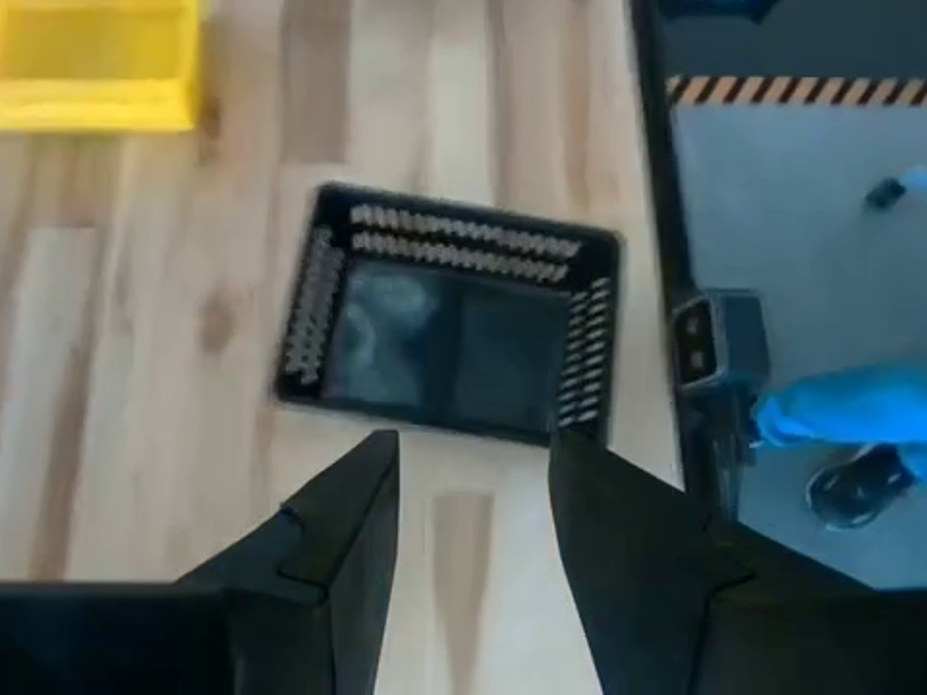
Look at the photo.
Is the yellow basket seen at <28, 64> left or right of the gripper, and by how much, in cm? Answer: 25.7 cm left
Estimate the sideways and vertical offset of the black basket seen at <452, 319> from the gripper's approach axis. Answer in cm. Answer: 0.2 cm right and 4.6 cm down
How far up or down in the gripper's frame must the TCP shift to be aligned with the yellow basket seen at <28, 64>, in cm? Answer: 9.2 cm up
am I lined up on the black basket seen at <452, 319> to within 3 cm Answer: No
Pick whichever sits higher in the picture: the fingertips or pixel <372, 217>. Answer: Pixel <372, 217>
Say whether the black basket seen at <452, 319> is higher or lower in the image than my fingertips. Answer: Higher
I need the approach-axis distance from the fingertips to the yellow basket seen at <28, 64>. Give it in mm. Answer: 319 mm
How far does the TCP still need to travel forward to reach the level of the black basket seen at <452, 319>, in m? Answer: 0.239 m
